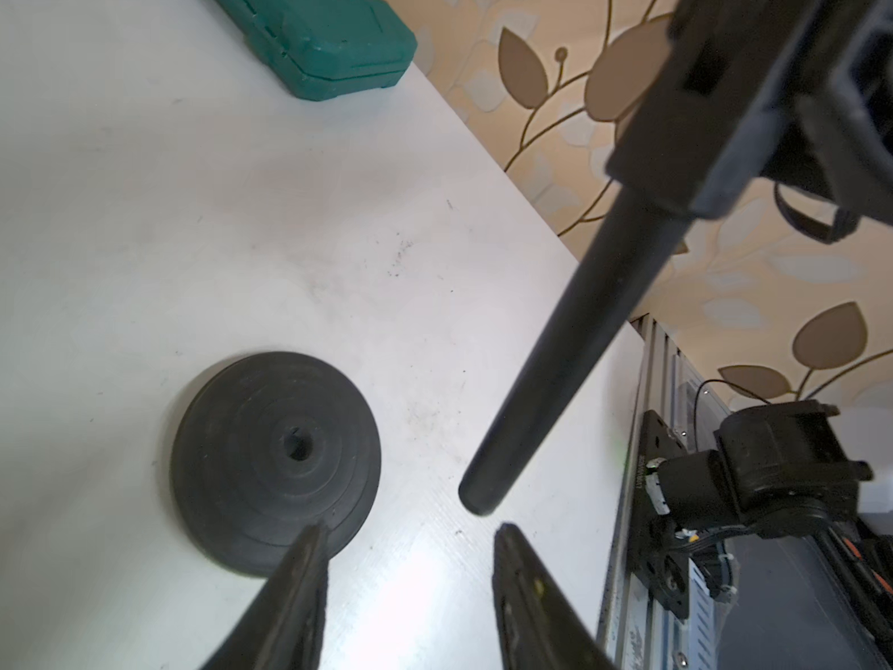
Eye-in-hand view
my fingertips and the green tool case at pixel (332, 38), less than 600mm apart? Yes
